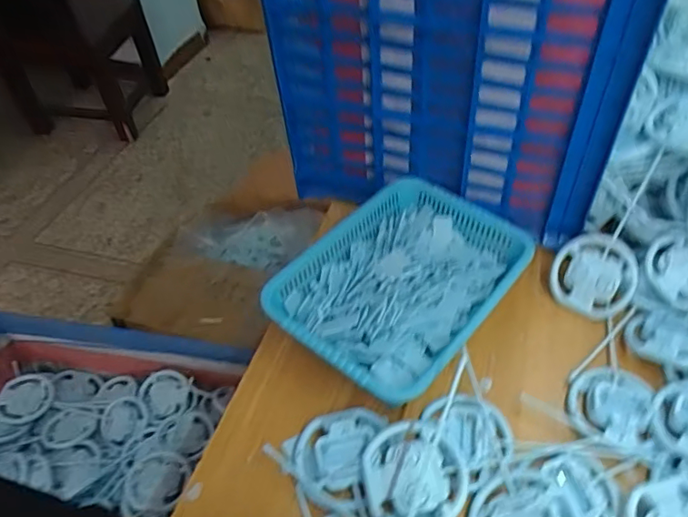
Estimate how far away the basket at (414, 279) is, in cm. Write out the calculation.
Edge pixels: (461, 197), (327, 364)
Physical size ≈ 26.0 cm
Size in pixels = sqrt((461 - 327)^2 + (364 - 197)^2) = 214 px
Focal length ≈ 520 px
Depth = focal length * physical size / size in pixels = 520 * 26.0 / 214 = 63.2 cm
